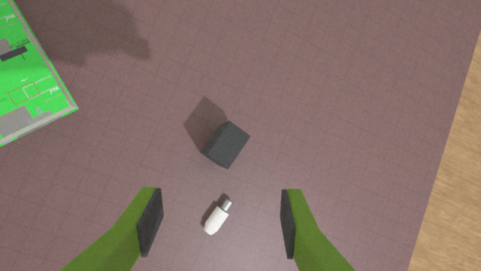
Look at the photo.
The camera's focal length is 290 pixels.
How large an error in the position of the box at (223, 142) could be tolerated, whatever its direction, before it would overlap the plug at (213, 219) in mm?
38 mm
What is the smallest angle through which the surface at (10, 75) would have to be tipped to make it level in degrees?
0 deg
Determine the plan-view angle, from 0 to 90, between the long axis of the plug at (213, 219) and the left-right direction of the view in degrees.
53 deg
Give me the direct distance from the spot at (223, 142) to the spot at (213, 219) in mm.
94 mm
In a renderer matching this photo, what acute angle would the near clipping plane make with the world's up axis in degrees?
76 deg
